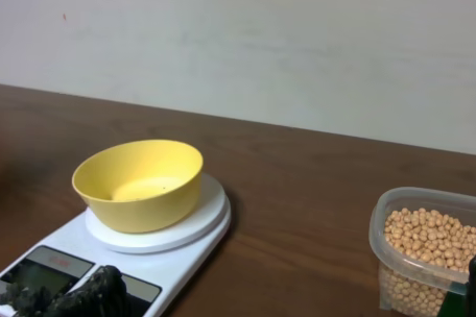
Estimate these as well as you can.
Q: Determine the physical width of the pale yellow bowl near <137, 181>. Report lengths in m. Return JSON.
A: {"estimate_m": 0.111}
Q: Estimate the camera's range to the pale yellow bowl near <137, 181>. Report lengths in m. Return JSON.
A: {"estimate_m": 0.369}
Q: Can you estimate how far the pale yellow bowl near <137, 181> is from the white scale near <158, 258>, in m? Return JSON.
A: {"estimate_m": 0.104}
